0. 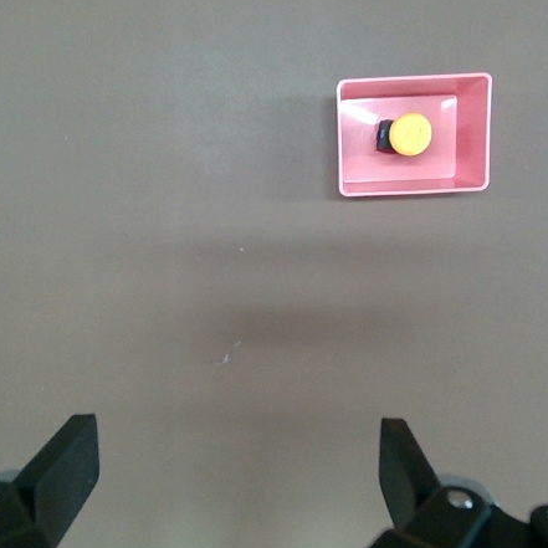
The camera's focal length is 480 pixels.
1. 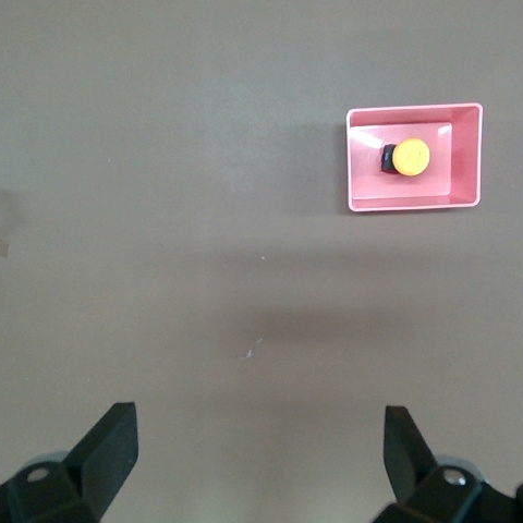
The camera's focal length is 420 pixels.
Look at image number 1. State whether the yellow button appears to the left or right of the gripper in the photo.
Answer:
right
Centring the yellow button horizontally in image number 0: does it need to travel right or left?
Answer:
left
